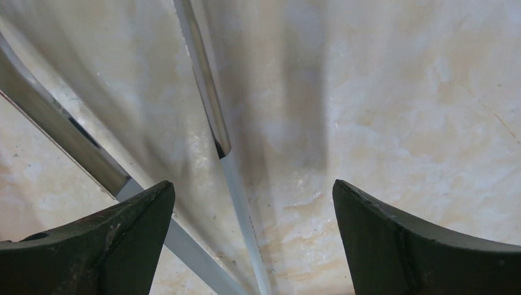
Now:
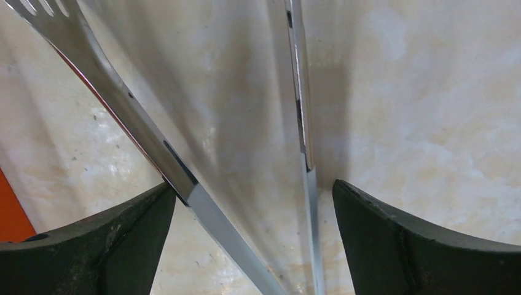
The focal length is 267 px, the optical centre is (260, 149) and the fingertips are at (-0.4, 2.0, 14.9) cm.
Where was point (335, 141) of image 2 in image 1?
[267, 127]
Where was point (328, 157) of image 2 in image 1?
[263, 142]
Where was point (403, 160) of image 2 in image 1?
[334, 142]
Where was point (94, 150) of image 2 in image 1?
[36, 145]
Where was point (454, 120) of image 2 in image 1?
[376, 102]
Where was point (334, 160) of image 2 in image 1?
[269, 146]
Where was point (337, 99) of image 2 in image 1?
[265, 87]
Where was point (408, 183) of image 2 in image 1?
[343, 164]
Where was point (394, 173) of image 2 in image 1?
[328, 155]
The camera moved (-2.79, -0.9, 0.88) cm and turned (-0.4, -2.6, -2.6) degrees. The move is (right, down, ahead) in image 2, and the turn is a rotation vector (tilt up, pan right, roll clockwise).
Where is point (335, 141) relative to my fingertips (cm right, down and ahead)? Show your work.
Match in image 1: (267, 127)
Lens distortion: small
With the camera's turn undone = (267, 127) rotated by (0.4, 2.6, 2.6) degrees = (280, 126)
Parallax in x = 280 - 335 = -55 px
Pixels from centre = 280 - 260 = 20 px
Depth = (focal length * move right - pixels from centre * move ahead) / parallax = (267 * (-2.79) - 20 * 0.88) / (-55) = (-744.93 - 17.6) / (-55) = -762.53 / (-55) = 13.9 cm
Right of the camera = (x - centre x) * depth / focal length = (335 - 260) * 13.9 / 267 = 3.9 cm
Down from the camera = (y - centre y) * depth / focal length = (141 - 149) * 13.9 / 267 = -0.4 cm
From the fingertips = (right, down, depth) - fingertips = (3.9, -0.4, 13.9) - (-0.4, 2.0, 14.9) = (4.3, -2.4, -1.0) cm
Between the fingers? no
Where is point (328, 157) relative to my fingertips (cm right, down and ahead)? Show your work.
Match in image 1: (263, 142)
Lens distortion: small
With the camera's turn undone = (263, 142) rotated by (0.4, 2.6, 2.6) degrees = (275, 141)
Parallax in x = 275 - 328 = -53 px
Pixels from centre = 275 - 260 = 15 px
Depth = (focal length * move right - pixels from centre * move ahead) / parallax = (267 * (-2.79) - 15 * 0.88) / (-53) = (-744.93 - 13.2) / (-53) = -758.13 / (-53) = 14.3 cm
Right of the camera = (x - centre x) * depth / focal length = (328 - 260) * 14.3 / 267 = 3.6 cm
Down from the camera = (y - centre y) * depth / focal length = (157 - 149) * 14.3 / 267 = 0.4 cm
From the fingertips = (right, down, depth) - fingertips = (3.6, 0.4, 14.3) - (-0.4, 2.0, 14.9) = (4.0, -1.6, -0.6) cm
Between the fingers? maybe
